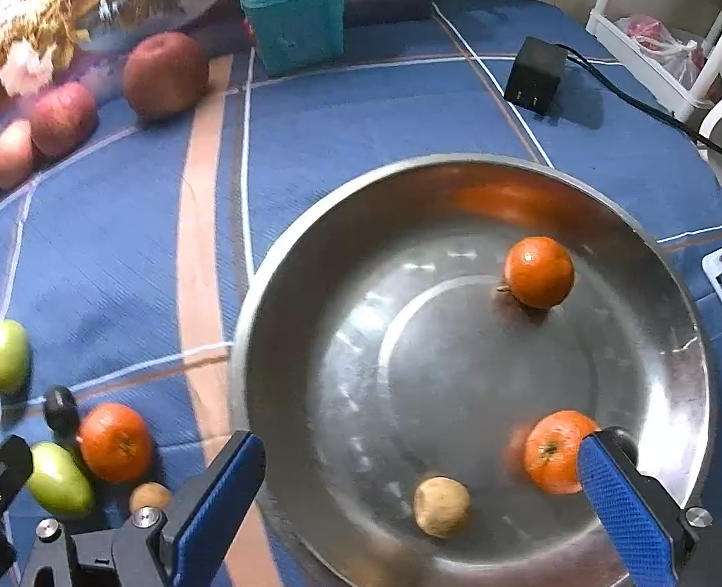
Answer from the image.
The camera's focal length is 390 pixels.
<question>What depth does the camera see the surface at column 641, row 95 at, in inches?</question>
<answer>The camera is 11.2in from the surface at column 641, row 95.</answer>
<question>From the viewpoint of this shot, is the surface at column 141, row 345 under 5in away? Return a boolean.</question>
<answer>False</answer>
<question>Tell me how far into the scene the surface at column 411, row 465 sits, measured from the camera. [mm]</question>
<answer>It's about 166mm away.</answer>
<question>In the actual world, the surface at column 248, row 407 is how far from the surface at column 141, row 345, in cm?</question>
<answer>Somewhere around 9.5cm.</answer>
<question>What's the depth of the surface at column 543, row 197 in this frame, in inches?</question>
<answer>Estimated at 7.8in.</answer>
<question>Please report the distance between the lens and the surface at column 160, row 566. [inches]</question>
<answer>2.2in.</answer>
